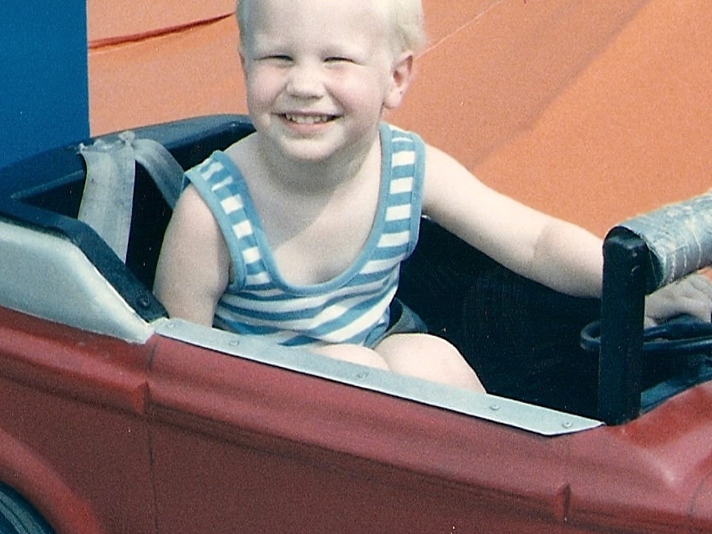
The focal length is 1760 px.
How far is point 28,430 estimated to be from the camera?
2.33 metres

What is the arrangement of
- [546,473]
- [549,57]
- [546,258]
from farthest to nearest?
[549,57]
[546,258]
[546,473]

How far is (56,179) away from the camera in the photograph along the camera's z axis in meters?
2.55

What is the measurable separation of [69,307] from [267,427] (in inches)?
13.7

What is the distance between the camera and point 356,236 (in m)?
2.42

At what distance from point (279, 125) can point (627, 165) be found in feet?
3.98

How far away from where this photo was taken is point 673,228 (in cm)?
192

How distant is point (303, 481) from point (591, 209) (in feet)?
4.46

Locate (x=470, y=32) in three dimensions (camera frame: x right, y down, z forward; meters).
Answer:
(0.26, -0.53, 3.97)

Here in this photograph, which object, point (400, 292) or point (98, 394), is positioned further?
point (400, 292)

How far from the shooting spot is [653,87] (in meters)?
3.37

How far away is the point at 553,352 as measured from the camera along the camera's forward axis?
248 cm

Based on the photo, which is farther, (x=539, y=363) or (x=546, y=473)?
(x=539, y=363)

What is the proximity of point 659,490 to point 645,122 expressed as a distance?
157 cm

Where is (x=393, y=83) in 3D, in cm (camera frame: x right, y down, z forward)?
(5, -24, 233)

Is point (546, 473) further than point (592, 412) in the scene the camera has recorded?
No

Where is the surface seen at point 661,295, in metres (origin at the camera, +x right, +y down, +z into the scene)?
(0.39, 0.04, 2.22)

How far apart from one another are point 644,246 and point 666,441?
219mm

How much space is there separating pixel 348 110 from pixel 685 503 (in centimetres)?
70

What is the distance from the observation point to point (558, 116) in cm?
342

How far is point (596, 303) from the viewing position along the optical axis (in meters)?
2.41

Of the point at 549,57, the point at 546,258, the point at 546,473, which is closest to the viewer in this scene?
the point at 546,473

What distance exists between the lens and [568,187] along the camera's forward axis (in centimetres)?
336
